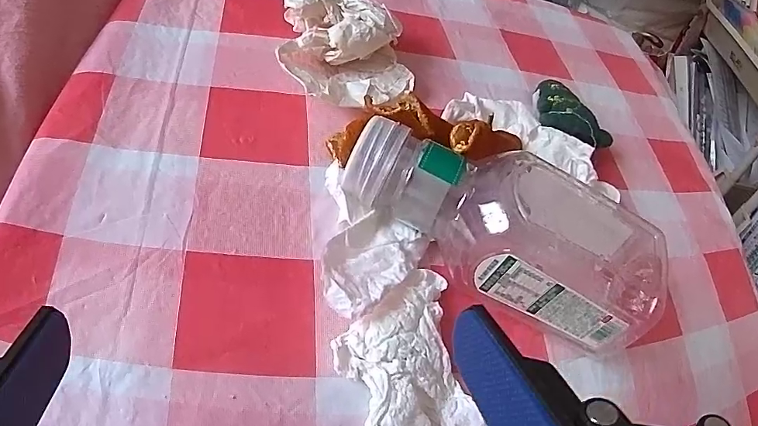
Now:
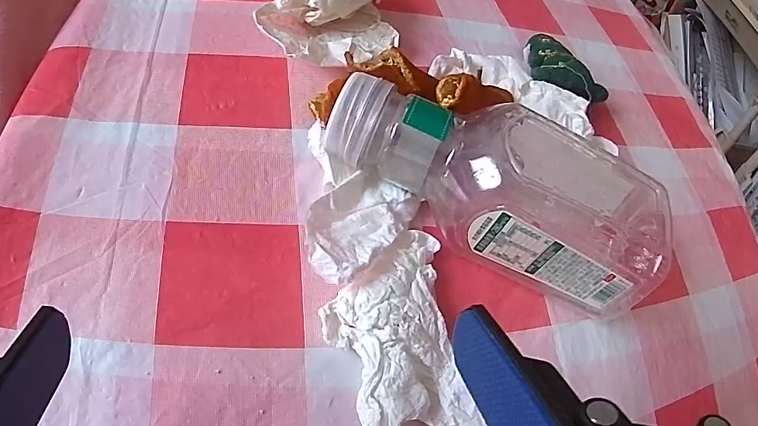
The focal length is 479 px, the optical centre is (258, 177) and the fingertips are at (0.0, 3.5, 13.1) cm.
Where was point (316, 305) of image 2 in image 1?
[328, 337]
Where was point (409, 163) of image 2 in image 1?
[420, 204]
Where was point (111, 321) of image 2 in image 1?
[130, 345]
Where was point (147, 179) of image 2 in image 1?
[169, 208]
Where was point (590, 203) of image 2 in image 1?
[591, 247]
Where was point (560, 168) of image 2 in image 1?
[564, 213]
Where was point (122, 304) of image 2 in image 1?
[141, 328]
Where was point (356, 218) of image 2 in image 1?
[369, 255]
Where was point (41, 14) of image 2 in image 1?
[65, 37]
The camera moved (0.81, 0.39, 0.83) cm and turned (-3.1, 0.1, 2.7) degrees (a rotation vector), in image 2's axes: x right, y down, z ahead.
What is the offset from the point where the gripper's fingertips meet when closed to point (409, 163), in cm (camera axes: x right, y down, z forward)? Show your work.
Match in image 1: (420, 204)
Lens distortion: too large to triangulate
Depth ≈ 18.4 cm
Right of the camera ≈ 6.0 cm
Down from the camera ≈ -0.6 cm
Offset = (right, down, depth) - fingertips = (6.0, -0.6, 18.4) - (0.0, 3.5, 13.1) = (6.0, -4.1, 5.3) cm
Between the fingers? no
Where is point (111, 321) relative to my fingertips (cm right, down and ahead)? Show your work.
Match in image 1: (130, 345)
Lens distortion: small
With the camera's turn undone = (130, 345) rotated by (3.1, -0.1, -2.7) degrees = (139, 322)
Parallax in x = 139 - 111 = 28 px
Pixels from centre = 139 - 258 = -119 px
Depth = (focal length · move right - pixels from centre · move ahead) / parallax = (479 · 0.81 - (-119) · 0.83) / 28 = (387.99 - (-98.77)) / 28 = 486.76 / 28 = 17.4 cm
Right of the camera ≈ -5.7 cm
Down from the camera ≈ 5.6 cm
Offset = (right, down, depth) - fingertips = (-5.7, 5.6, 17.4) - (0.0, 3.5, 13.1) = (-5.7, 2.1, 4.3) cm
Between the fingers? no
